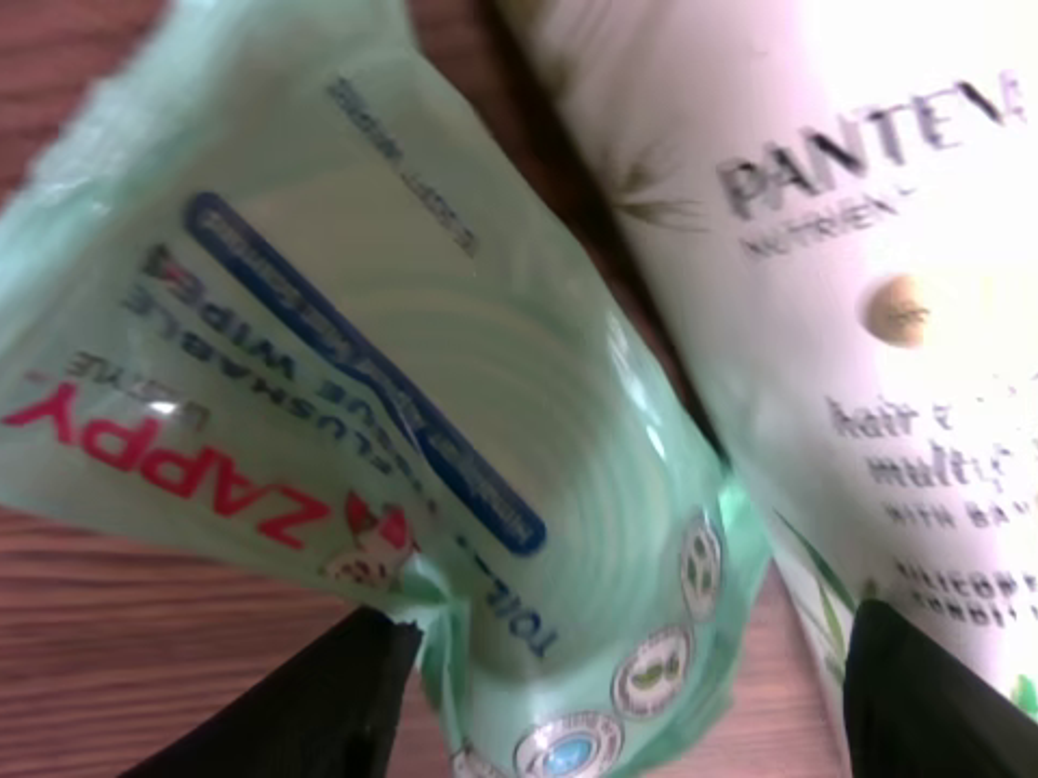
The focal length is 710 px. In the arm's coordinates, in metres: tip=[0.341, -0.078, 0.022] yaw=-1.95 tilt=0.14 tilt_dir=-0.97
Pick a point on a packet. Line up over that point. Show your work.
Packet: pixel (288, 364)
Going straight down, the gripper lands at: (607, 639)
Gap right in the image ≈ -0.035 m
Gap up in the image ≈ 0.040 m
Image right, in the arm's axes = (cos(yaw), sin(yaw)) = (cos(-1.95), sin(-1.95)) = (-0.370, -0.929)
Image up, in the arm's axes = (-sin(yaw), cos(yaw)) = (0.929, -0.370)
Move = gap right × image right + gap up × image up = -0.035 × (-0.370, -0.929) + 0.040 × (0.929, -0.370) = (0.050, 0.018) m
Target = tip + move = (0.341, -0.078) + (0.050, 0.018) = (0.391, -0.060) m
Distance to move = √(0.050² + 0.018²) = 0.053 m
Lined up to begin with (within 0.02 m)? 0.053 ≥ 0.02, so no
